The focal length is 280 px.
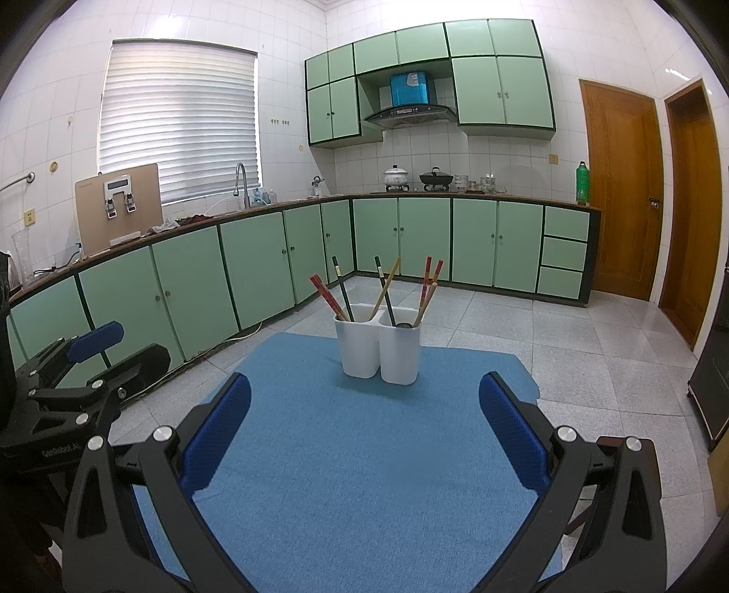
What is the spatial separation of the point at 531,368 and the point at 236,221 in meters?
1.802

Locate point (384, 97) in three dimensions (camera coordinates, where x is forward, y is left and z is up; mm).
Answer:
(2306, -186, 2033)

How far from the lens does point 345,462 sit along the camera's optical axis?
336mm

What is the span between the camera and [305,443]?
0.368 metres

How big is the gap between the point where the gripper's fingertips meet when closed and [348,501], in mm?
259

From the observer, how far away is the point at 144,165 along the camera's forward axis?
3.448ft

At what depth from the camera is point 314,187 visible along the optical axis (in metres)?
2.638

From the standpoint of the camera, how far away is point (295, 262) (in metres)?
1.935

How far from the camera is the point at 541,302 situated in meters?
1.838

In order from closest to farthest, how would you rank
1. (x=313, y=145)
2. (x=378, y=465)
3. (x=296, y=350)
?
(x=378, y=465)
(x=296, y=350)
(x=313, y=145)

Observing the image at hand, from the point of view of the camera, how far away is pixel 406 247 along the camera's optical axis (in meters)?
2.327

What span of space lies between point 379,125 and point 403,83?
0.486 m

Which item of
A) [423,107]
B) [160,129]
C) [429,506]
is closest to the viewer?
[429,506]

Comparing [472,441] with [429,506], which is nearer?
[429,506]

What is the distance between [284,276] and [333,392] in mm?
1518

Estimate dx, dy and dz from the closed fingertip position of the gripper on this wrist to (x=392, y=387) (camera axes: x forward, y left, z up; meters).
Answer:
(0.348, -0.046, -0.121)

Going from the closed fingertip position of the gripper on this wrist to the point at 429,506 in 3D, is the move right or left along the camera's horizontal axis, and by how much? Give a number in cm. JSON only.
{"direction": "right", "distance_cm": 7.5}

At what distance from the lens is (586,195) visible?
147.5cm

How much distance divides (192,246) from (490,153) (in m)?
2.412

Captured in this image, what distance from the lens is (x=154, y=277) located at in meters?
1.101

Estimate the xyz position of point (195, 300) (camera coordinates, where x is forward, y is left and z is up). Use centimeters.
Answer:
(132.8, 93.3, -1.0)

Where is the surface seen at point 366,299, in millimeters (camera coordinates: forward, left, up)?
(2146, -5, -3)

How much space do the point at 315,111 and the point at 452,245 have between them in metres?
1.880

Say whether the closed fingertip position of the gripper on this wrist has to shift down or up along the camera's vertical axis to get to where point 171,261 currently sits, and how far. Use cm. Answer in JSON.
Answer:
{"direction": "up", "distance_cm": 22.7}

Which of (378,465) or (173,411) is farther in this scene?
(173,411)

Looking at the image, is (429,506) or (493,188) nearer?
(429,506)

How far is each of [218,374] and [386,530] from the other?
53.28 inches
